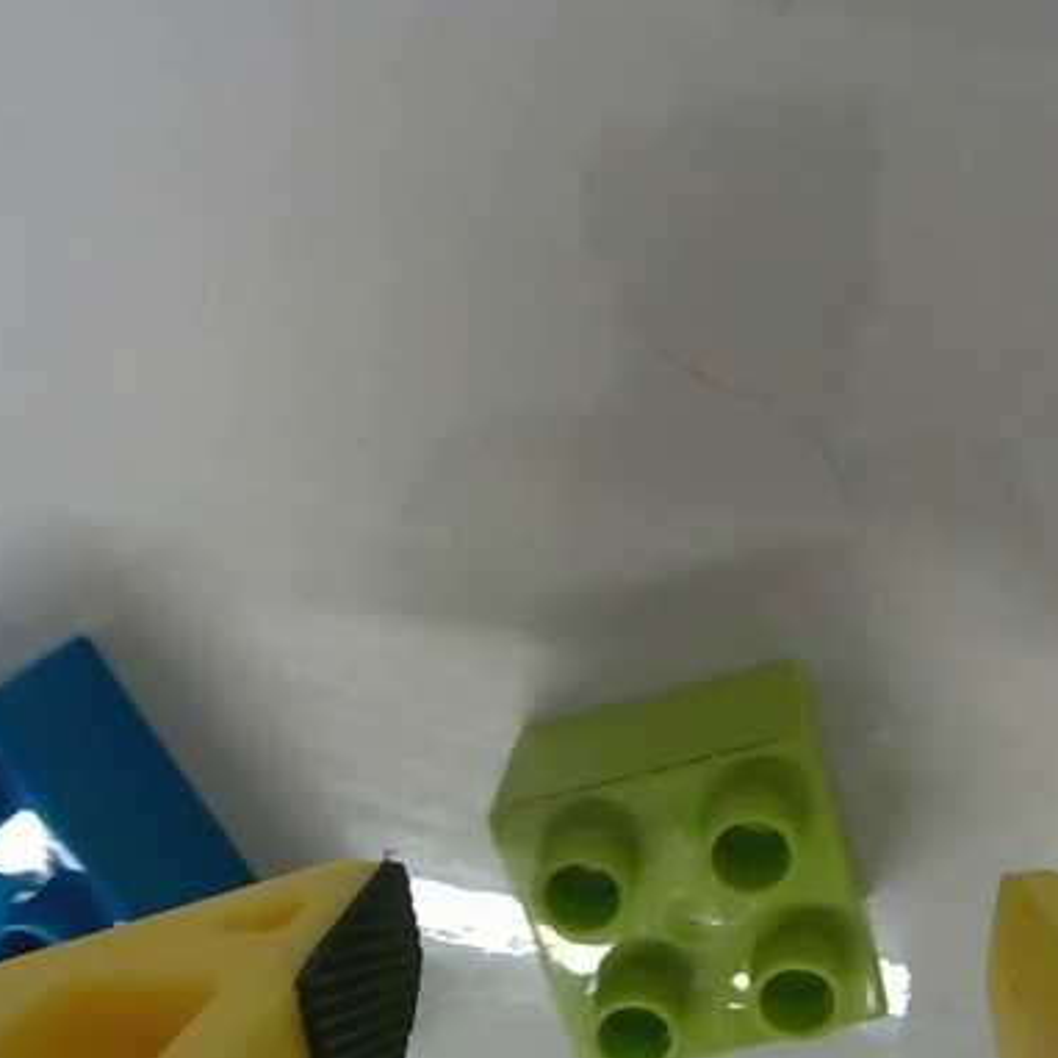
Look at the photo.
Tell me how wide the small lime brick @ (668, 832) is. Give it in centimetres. 3.0 cm
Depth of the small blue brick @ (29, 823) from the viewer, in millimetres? 104 mm
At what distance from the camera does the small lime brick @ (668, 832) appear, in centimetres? 10.1 cm
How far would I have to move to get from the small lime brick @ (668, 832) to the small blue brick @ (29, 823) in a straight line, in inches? 2.4 in
